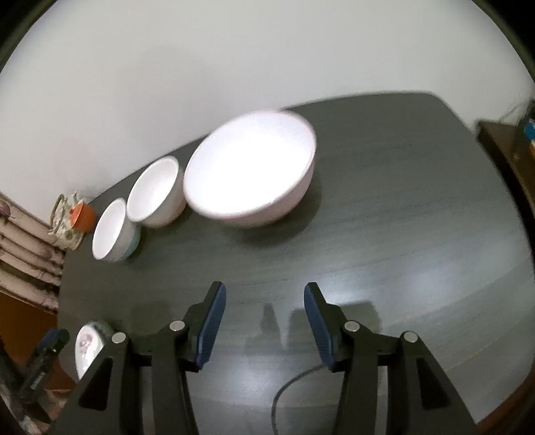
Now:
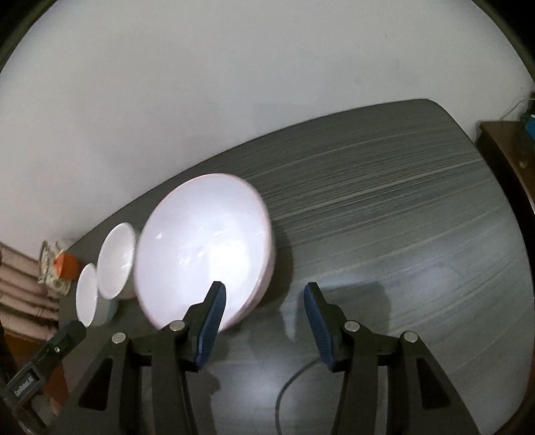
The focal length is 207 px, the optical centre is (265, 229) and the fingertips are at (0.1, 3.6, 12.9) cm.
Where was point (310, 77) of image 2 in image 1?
[328, 63]
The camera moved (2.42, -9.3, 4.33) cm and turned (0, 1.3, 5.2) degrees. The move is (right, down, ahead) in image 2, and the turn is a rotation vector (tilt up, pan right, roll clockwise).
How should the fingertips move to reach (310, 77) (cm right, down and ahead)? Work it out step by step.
Same point in image 1: (328, 63)
Lens distortion: too large to triangulate
Depth ≈ 22.0 cm
Right of the camera ≈ 6.1 cm
Down from the camera ≈ -20.7 cm
Offset = (right, down, depth) − fingertips = (6.1, -20.7, 22.0) − (0.1, 3.6, 12.9) = (6.0, -24.3, 9.1) cm
Would the fingertips close on that exact spot? no
